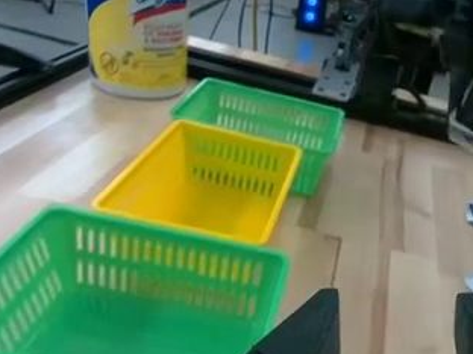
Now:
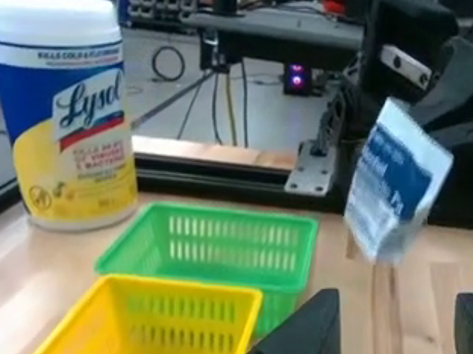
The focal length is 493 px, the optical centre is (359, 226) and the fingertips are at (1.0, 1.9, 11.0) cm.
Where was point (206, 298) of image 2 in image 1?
[257, 150]
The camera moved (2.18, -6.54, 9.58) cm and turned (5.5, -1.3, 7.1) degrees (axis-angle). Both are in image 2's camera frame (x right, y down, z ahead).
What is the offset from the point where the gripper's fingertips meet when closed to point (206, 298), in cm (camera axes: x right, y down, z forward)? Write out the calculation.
Match in image 1: (257, 150)
Lens distortion: small
Without the rotation = (257, 150) rotated by (-5.5, 1.3, -7.1) degrees = (264, 210)
Shift in y = 210 - 298 = -88 px
Pixels from centre = 210 - 226 = -16 px
Depth = (focal length * move down - pixels from centre * move ahead) / shift = (493 * (-6.54) - (-16) * 9.58) / (-88) = (-3224.22 - (-153.28)) / (-88) = -3070.94 / (-88) = 34.9 cm
Right of the camera = (x - centre x) * depth / focal length = (206 - 359) * 34.9 / 493 = -10.8 cm
Down from the camera = (y - centre y) * depth / focal length = (298 - 226) * 34.9 / 493 = 5.1 cm
Offset = (right, down, depth) - fingertips = (-10.8, 5.1, 34.9) - (1.0, 1.9, 11.0) = (-11.8, 3.2, 23.9) cm
Between the fingers? no
